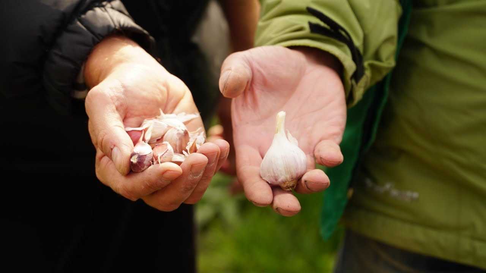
1. Hey, how wide's the purple-skinned garlic clove at x=141, y=157? Give it in inches.
Approximately 0.7 in.
2. camera to the purple-skinned garlic clove at x=141, y=157 distance pls
Give it in inches.
Approximately 21.3 in.
